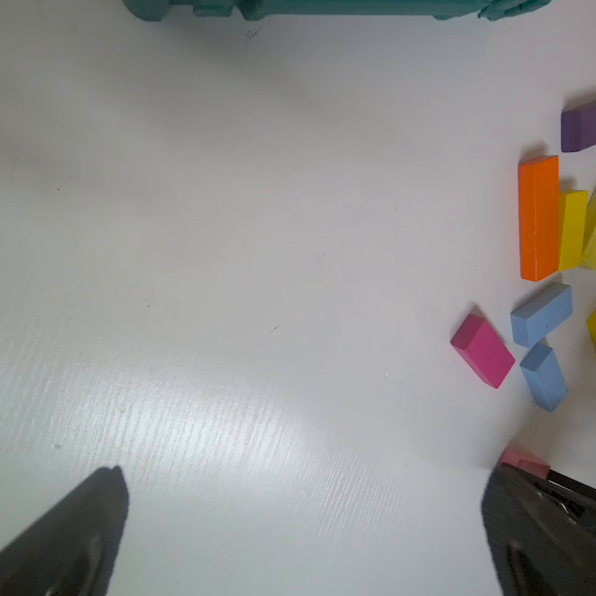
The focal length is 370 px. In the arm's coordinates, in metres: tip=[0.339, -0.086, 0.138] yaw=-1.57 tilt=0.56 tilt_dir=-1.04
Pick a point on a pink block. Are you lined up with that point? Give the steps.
Pink block: at (478, 344)
Where the gripper would land: (197, 335)
Offset right in the image ≈ 0.206 m
Offset up in the image ≈ -0.035 m
Image right, in the arm's axes = (cos(yaw), sin(yaw)) = (cos(-1.57), sin(-1.57)) = (0.001, -1.000)
Image up, in the arm's axes = (-sin(yaw), cos(yaw)) = (1.000, 0.001)
Move = offset right × image right + offset up × image up = 0.206 × (0.001, -1.000) + (-0.035) × (1.000, 0.001) = (-0.035, -0.206) m
New position = tip + move = (0.339, -0.086) + (-0.035, -0.206) = (0.304, -0.292) m
Distance to move = √((-0.035)² + (-0.206)²) = 0.209 m
Lined up (within 0.02 m)? 0.209 ≥ 0.02, so no
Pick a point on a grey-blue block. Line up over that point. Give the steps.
Grey-blue block: at (541, 370)
Where the gripper would land: (197, 335)
Offset right in the image ≈ 0.292 m
Offset up in the image ≈ -0.072 m
Image right, in the arm's axes = (cos(yaw), sin(yaw)) = (cos(-1.57), sin(-1.57)) = (0.001, -1.000)
Image up, in the arm's axes = (-sin(yaw), cos(yaw)) = (1.000, 0.001)
Move = offset right × image right + offset up × image up = 0.292 × (0.001, -1.000) + (-0.072) × (1.000, 0.001) = (-0.072, -0.292) m
New position = tip + move = (0.339, -0.086) + (-0.072, -0.292) = (0.267, -0.378) m
Distance to move = √((-0.072)² + (-0.292)²) = 0.301 m
Already lined up (within 0.02 m)? 0.301 ≥ 0.02, so no
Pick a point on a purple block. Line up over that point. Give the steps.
Purple block: at (592, 122)
Where the gripper would land: (197, 335)
Offset right in the image ≈ 0.306 m
Offset up in the image ≈ 0.124 m
Image right, in the arm's axes = (cos(yaw), sin(yaw)) = (cos(-1.57), sin(-1.57)) = (0.001, -1.000)
Image up, in the arm's axes = (-sin(yaw), cos(yaw)) = (1.000, 0.001)
Move = offset right × image right + offset up × image up = 0.306 × (0.001, -1.000) + 0.124 × (1.000, 0.001) = (0.124, -0.306) m
New position = tip + move = (0.339, -0.086) + (0.124, -0.306) = (0.463, -0.392) m
Distance to move = √(0.124² + (-0.306)²) = 0.330 m
Already lined up (within 0.02 m)? 0.330 ≥ 0.02, so no
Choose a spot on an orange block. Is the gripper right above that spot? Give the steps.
Orange block: at (537, 173)
Where the gripper would land: (197, 335)
Offset right in the image ≈ 0.248 m
Offset up in the image ≈ 0.086 m
Image right, in the arm's axes = (cos(yaw), sin(yaw)) = (cos(-1.57), sin(-1.57)) = (0.001, -1.000)
Image up, in the arm's axes = (-sin(yaw), cos(yaw)) = (1.000, 0.001)
Move = offset right × image right + offset up × image up = 0.248 × (0.001, -1.000) + 0.086 × (1.000, 0.001) = (0.086, -0.248) m
New position = tip + move = (0.339, -0.086) + (0.086, -0.248) = (0.425, -0.334) m
Distance to move = √(0.086² + (-0.248)²) = 0.262 m
Lined up (within 0.02 m)? 0.262 ≥ 0.02, so no
